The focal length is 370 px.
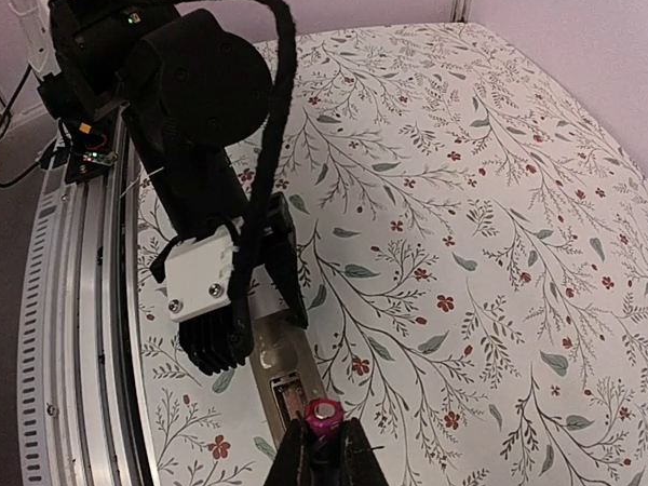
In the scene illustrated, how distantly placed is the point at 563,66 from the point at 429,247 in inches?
19.52

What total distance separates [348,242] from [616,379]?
11.95 inches

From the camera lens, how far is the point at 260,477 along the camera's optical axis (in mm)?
237

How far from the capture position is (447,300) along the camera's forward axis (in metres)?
0.317

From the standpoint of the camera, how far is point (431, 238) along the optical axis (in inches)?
13.98

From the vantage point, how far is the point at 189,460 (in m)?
0.242

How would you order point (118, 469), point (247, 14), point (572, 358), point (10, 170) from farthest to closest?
point (247, 14)
point (10, 170)
point (572, 358)
point (118, 469)

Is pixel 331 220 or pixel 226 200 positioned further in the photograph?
pixel 331 220

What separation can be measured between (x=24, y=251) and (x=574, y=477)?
2.070 feet

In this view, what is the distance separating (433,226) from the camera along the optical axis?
0.364 metres

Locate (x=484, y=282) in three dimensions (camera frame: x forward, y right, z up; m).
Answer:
(0.326, 0.152, -0.037)

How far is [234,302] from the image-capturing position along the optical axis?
0.599 feet

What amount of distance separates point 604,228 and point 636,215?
81 millimetres

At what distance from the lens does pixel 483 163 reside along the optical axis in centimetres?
41.5

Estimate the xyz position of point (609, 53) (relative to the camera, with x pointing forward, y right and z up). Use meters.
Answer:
(0.414, 0.460, 0.304)

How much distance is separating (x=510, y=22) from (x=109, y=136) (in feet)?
2.523

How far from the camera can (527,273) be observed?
0.329 m

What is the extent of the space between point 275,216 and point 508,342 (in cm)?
22.8

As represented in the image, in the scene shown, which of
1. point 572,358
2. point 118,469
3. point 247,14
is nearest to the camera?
point 118,469

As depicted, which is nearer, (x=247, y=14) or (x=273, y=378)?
(x=273, y=378)

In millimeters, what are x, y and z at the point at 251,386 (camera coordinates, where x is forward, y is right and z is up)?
(279, -59, -116)

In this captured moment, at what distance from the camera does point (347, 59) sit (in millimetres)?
560
